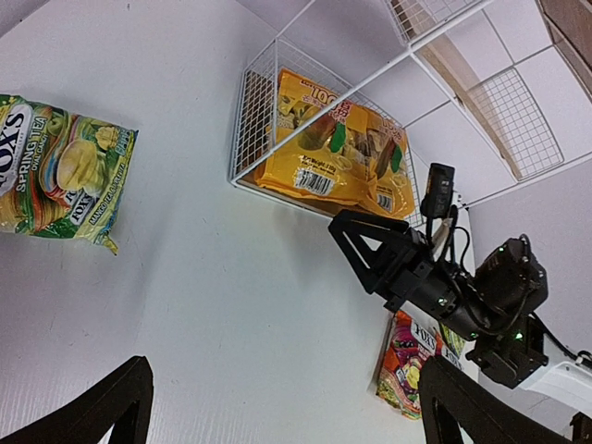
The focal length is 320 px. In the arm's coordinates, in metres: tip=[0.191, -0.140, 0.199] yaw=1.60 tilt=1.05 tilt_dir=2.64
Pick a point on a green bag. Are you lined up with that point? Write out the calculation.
Green bag: pixel (60, 177)
Going straight down, the gripper lands at: (131, 347)
Error right in the image ≈ -0.089 m
Error up in the image ≈ 0.123 m
Image right, in the arm's axes = (cos(yaw), sin(yaw)) = (cos(1.60), sin(1.60)) = (-0.029, 1.000)
Image up, in the arm's axes = (-sin(yaw), cos(yaw)) = (-1.000, -0.029)
Move = error right · image right + error up · image up = -0.089 · (-0.029, 1.000) + 0.123 · (-1.000, -0.029) = (-0.120, -0.093) m
Goal = tip + move = (0.191, -0.140) + (-0.120, -0.093) = (0.071, -0.233) m
Length of the move = √((-0.120)² + (-0.093)²) = 0.152 m
Lined up (within 0.02 m)? 0.152 ≥ 0.02, so no
